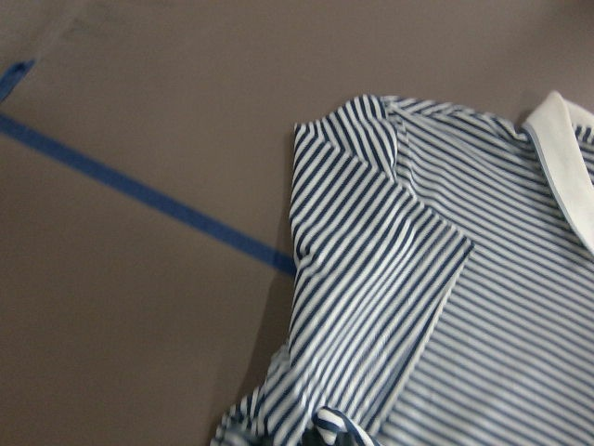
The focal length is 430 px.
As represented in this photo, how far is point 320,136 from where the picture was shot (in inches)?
10.92

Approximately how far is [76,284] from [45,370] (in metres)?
0.042

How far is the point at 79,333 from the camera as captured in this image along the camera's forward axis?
21.4cm

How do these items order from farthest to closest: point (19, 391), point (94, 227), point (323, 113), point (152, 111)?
point (323, 113) → point (152, 111) → point (94, 227) → point (19, 391)

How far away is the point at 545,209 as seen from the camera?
30.1 centimetres

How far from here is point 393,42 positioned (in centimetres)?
32.1

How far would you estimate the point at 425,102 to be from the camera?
309 mm

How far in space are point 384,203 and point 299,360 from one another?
0.105 metres

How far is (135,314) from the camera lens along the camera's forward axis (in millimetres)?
223

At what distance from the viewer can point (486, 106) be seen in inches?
12.70

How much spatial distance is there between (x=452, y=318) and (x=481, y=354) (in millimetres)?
26

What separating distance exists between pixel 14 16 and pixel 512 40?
14.18 inches

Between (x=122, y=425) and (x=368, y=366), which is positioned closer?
(x=122, y=425)

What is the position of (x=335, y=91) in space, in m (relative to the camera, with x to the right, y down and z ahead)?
(0.026, -0.092, 0.296)

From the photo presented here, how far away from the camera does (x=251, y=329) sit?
233 millimetres

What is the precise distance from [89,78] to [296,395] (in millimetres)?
217

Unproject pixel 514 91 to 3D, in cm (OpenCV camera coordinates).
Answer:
(16.8, -10.4, 33.4)

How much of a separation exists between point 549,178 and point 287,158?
0.185 m

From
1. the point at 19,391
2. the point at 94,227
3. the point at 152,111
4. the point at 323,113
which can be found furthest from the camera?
the point at 323,113

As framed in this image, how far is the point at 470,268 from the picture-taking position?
27.2 centimetres

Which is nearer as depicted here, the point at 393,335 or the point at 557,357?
the point at 393,335

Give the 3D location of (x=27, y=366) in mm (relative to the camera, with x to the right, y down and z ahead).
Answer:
(-129, 67, 205)

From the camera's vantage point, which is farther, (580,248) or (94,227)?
(580,248)
